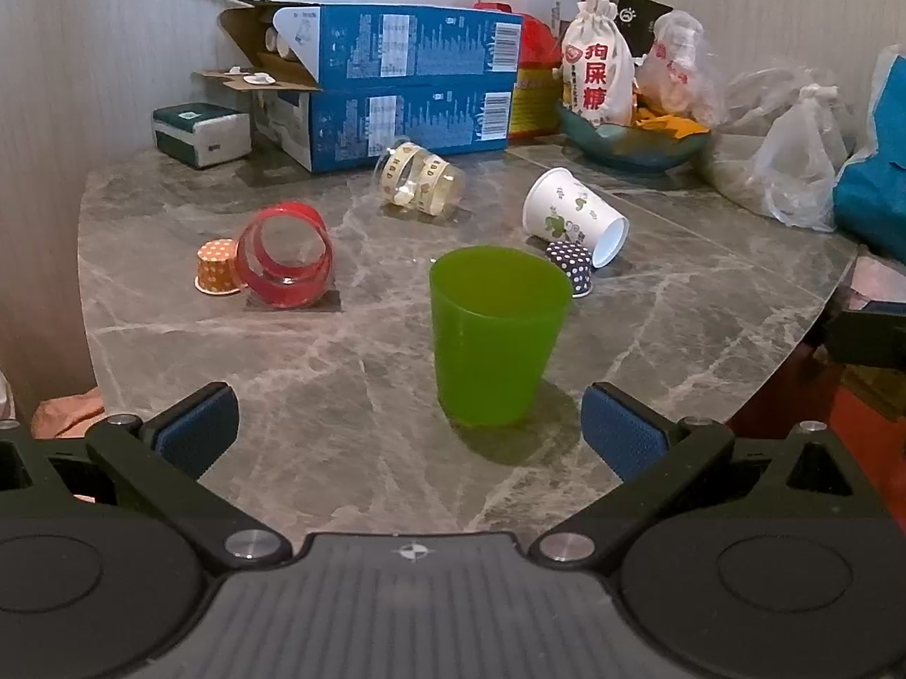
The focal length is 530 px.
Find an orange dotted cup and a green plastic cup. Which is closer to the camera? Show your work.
Orange dotted cup: pixel (216, 276), depth ≈ 37.9 cm
Green plastic cup: pixel (501, 301), depth ≈ 28.2 cm
Depths: 28.2 < 37.9
Answer: green plastic cup
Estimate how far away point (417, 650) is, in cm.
4.3
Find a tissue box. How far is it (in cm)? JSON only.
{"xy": [200, 134], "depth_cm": 61.1}
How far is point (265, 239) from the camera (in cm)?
46.5
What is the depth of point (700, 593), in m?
0.045
